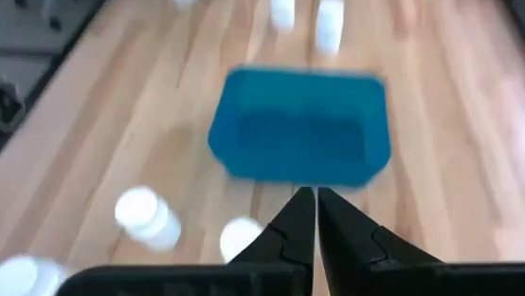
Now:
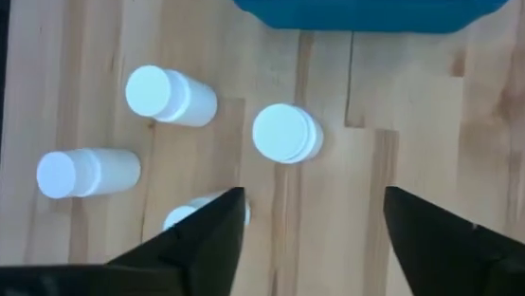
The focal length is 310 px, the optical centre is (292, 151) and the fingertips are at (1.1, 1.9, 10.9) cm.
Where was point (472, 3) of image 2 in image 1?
[366, 165]
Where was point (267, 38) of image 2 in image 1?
[228, 184]
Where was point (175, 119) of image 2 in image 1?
[151, 234]
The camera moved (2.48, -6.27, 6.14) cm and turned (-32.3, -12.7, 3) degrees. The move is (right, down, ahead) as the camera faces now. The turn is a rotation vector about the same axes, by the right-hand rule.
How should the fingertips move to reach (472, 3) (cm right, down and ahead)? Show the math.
In image 1: (366, 165)
Lens distortion: small
Corrected for the turn = (366, 165) rotated by (32.3, 12.7, -3) degrees = (461, -42)
Disparity in y = -42 - 3 = -45 px
Pixels from centre = -42 - 151 = -193 px
Depth = (focal length * move down - pixels from centre * move ahead) / disparity = (310 * (-6.27) - (-193) * 6.14) / (-45) = (-1943.7 - (-1185.02)) / (-45) = -758.68 / (-45) = 16.9 cm
Right of the camera ≈ 9.9 cm
Down from the camera ≈ -8.2 cm
From the fingertips = (right, down, depth) - fingertips = (9.9, -8.2, 16.9) - (1.1, 1.9, 10.9) = (8.8, -10.1, 6.0) cm
Between the fingers? no
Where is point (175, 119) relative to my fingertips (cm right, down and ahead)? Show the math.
In image 1: (151, 234)
Lens distortion: small
Corrected for the turn = (151, 234) rotated by (32.3, 12.7, -3) degrees = (228, 59)
Disparity in y = 59 - 119 = -60 px
Pixels from centre = 59 - 151 = -92 px
Depth = (focal length * move down - pixels from centre * move ahead) / disparity = (310 * (-6.27) - (-92) * 6.14) / (-60) = (-1943.7 - (-564.88)) / (-60) = -1378.82 / (-60) = 23.0 cm
Right of the camera = (x - centre x) * depth / focal length = (175 - 292) * 23.0 / 310 = -8.7 cm
Down from the camera = (y - centre y) * depth / focal length = (119 - 151) * 23.0 / 310 = -2.4 cm
From the fingertips = (right, down, depth) - fingertips = (-8.7, -2.4, 23.0) - (1.1, 1.9, 10.9) = (-9.8, -4.3, 12.1) cm
Between the fingers? no
